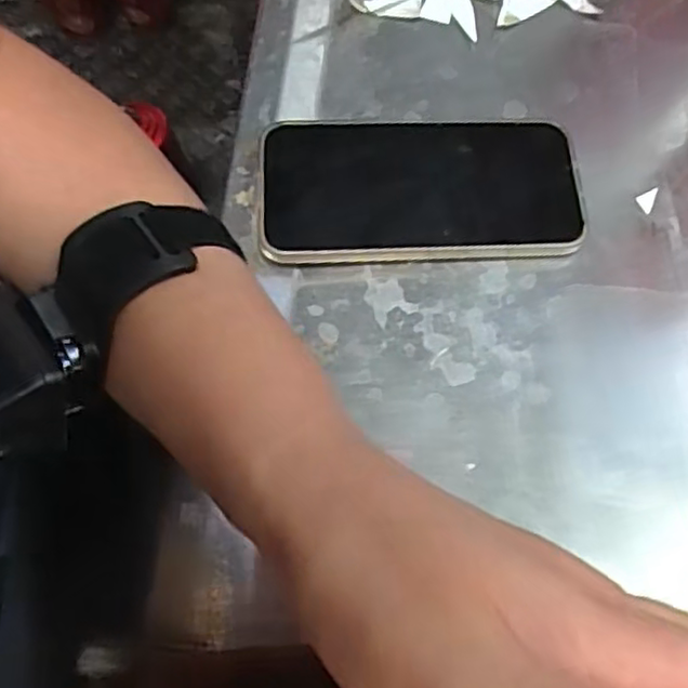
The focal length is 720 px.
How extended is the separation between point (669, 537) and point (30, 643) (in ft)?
0.812

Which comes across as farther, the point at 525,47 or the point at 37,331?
the point at 525,47

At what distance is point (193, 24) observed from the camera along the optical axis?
1092mm

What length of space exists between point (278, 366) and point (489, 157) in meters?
0.192

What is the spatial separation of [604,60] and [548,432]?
221mm

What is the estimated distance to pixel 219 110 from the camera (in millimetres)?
1023

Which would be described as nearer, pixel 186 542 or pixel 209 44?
pixel 186 542

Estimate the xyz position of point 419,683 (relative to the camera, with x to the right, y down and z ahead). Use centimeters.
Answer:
(1.6, 6.9, 15.6)

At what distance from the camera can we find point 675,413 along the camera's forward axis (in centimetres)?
31.9

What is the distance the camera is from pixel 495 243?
33.4 centimetres

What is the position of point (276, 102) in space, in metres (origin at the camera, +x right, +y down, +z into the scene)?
(-0.035, -0.126, 0.370)

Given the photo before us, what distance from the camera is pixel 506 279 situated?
0.344 metres

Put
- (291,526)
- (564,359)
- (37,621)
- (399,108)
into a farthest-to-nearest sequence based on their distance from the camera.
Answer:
(399,108) > (564,359) > (37,621) > (291,526)

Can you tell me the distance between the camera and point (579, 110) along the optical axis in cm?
38.2

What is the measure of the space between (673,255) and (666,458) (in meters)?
0.102

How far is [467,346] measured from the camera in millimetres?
332

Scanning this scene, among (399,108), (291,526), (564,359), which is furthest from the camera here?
(399,108)

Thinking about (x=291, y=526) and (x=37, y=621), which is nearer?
(x=291, y=526)

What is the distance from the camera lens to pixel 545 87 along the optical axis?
15.14 inches

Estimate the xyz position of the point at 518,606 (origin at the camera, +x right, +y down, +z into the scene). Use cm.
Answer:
(4.0, 5.9, 16.7)

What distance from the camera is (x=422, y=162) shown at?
1.147 feet

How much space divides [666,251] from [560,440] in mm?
114

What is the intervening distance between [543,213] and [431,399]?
4.09 inches
